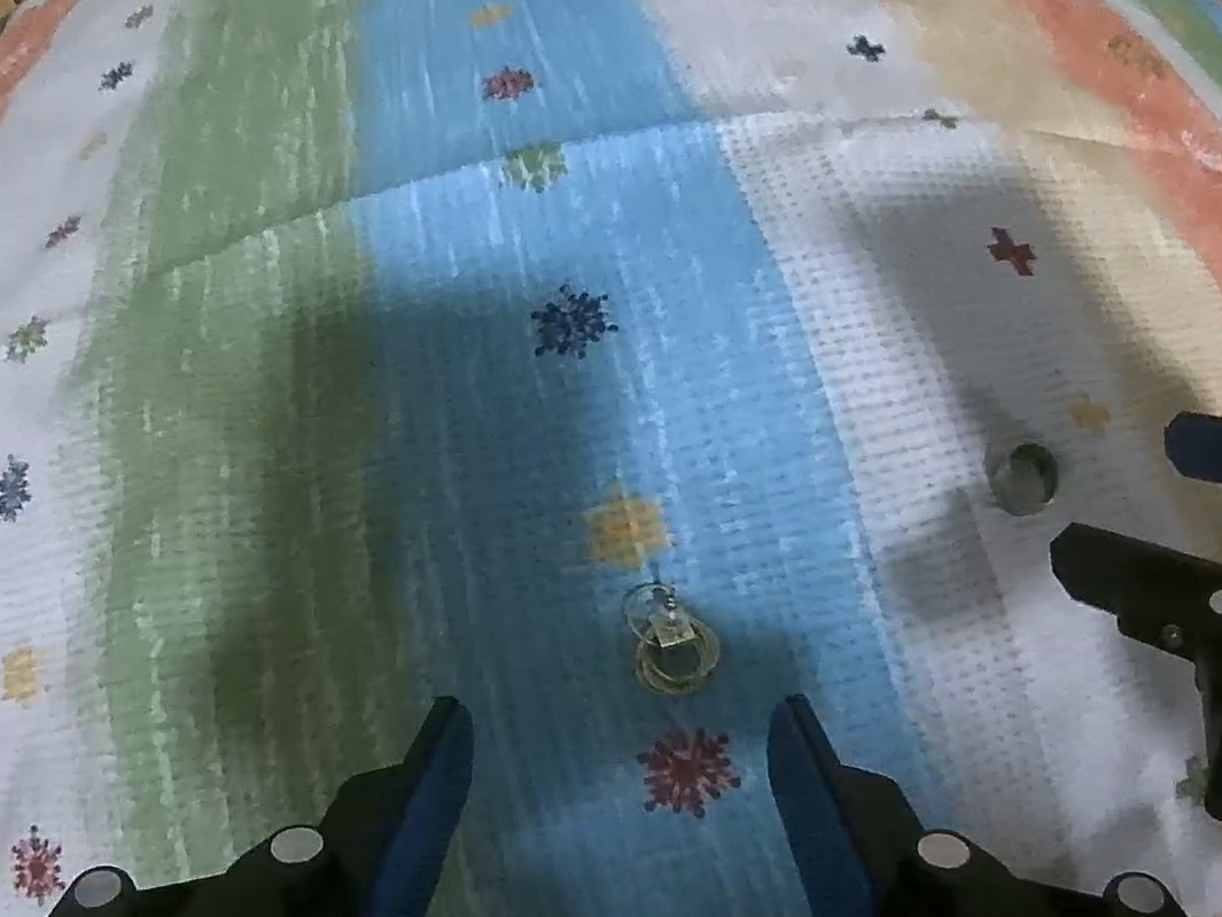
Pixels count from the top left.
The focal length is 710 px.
The small gold earring is the target; the vertical direction the striped cloth at pixel (x=241, y=267) needs to travel in the image is down.
The direction the striped cloth at pixel (x=241, y=267) must move sideways to be horizontally centred in the image is right.
If the robot picked up the small gold earring, it would carry it to the striped cloth at pixel (x=241, y=267) by moving it to the left in the frame.
